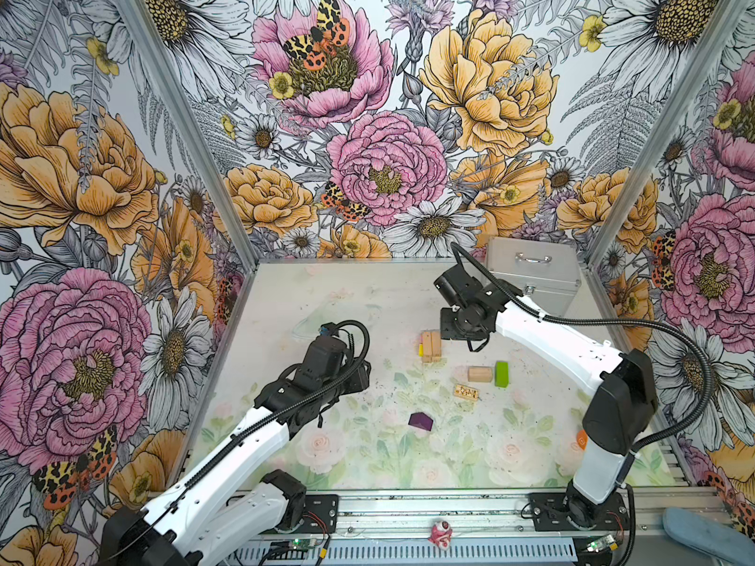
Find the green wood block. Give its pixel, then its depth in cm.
(502, 370), 94.5 cm
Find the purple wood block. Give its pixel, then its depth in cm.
(423, 421), 87.7 cm
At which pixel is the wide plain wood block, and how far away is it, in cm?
(476, 374), 93.5 cm
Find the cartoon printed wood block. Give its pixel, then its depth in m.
(466, 393), 0.917 m
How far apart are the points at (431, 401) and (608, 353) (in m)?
0.511
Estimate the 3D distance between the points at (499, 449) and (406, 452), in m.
0.219
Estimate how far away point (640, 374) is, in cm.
49.7
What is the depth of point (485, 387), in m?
0.939
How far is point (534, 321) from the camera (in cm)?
55.4
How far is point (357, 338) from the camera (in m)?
1.038
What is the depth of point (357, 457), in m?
0.832
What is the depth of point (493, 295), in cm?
59.4
